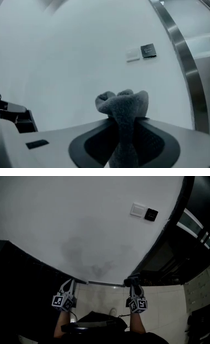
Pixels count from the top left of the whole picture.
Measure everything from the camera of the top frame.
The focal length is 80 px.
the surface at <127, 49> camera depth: 49.9 centimetres.
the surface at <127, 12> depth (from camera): 57.7 centimetres.
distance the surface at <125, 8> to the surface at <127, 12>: 8.8 centimetres.
